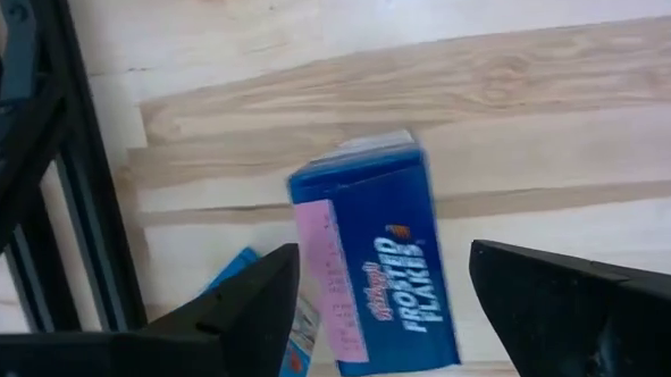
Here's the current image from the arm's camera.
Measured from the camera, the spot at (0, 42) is 24.2 centimeters away.
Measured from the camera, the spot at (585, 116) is 20.4 centimeters away.
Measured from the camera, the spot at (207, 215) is 25.8 centimeters away.
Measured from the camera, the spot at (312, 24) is 21.8 centimeters away.
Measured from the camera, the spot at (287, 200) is 24.5 centimeters away.
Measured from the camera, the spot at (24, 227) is 26.5 centimeters away.
